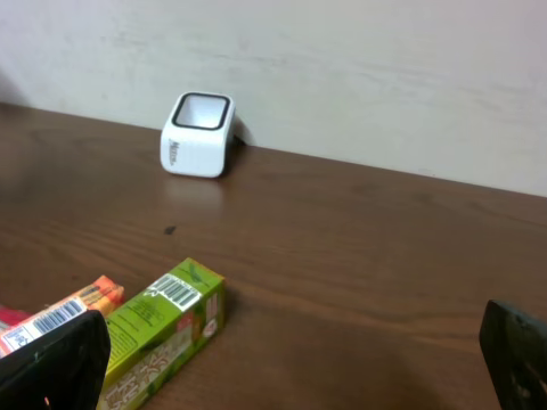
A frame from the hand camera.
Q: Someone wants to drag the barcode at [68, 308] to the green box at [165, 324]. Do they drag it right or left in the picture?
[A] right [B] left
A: A
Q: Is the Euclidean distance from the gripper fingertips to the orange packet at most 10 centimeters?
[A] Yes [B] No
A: B
